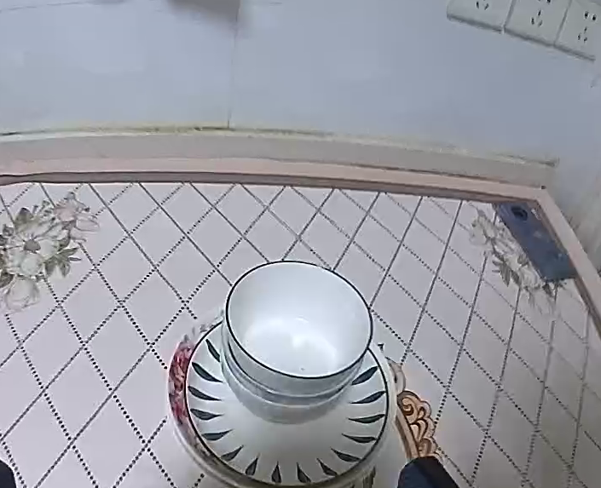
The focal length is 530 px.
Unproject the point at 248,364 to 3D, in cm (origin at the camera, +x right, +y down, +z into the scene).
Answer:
(-3.6, 8.6, 36.5)

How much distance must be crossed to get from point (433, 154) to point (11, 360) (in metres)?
0.63

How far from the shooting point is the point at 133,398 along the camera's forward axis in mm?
447

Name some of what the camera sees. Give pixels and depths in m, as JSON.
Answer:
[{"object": "diamond-patterned counter mat", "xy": [73, 384], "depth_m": 0.444}, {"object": "leaf-patterned plate", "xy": [286, 434], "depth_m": 0.425}]

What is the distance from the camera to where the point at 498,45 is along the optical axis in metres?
0.66

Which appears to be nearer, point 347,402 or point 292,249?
point 347,402

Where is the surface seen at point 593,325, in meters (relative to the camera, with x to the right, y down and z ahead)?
(0.406, 0.095, 0.633)

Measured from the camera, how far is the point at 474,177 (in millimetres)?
807

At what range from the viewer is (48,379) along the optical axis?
0.44 metres

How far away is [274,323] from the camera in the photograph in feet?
1.44

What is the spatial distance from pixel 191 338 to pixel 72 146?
0.38 m

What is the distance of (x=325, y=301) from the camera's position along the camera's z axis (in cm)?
43.2

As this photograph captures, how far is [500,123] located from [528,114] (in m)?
0.05

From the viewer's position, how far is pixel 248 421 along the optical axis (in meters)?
0.43

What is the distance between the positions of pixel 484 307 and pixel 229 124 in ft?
1.34

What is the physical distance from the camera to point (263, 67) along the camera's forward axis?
0.65 metres

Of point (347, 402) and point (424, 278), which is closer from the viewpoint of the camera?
point (347, 402)

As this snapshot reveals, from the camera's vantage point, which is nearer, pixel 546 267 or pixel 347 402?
pixel 347 402
